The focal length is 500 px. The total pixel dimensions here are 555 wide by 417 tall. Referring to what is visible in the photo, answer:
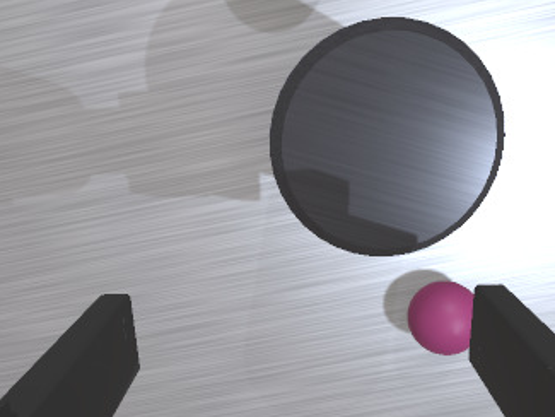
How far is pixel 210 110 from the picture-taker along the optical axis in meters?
0.263

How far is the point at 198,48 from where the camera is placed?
0.842 feet

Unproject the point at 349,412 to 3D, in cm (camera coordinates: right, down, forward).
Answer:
(4.5, 12.8, 30.1)

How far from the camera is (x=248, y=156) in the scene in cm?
26.8

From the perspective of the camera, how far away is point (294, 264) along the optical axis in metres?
0.280

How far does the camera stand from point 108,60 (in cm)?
26.1

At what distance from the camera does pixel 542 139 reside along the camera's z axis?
0.257m

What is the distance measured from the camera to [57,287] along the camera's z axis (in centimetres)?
29.1

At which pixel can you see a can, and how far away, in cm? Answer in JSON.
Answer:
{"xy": [386, 137], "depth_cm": 15.3}

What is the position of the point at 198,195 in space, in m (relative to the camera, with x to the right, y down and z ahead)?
(-0.042, -0.006, 0.274)

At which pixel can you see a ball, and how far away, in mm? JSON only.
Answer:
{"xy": [441, 317], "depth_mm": 244}

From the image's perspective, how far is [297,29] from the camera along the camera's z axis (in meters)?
0.252
